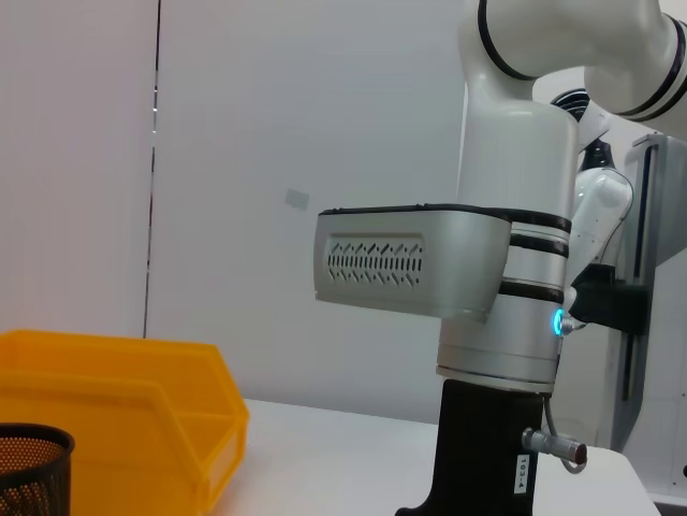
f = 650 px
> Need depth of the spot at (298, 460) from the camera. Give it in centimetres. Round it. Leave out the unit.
64
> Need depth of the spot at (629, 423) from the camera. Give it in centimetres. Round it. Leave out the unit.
195
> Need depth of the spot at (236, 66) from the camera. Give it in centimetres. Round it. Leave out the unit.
85
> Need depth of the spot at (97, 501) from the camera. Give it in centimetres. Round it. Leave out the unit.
46
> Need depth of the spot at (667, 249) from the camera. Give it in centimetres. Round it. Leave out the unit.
191
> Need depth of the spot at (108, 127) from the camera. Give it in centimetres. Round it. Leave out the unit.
76
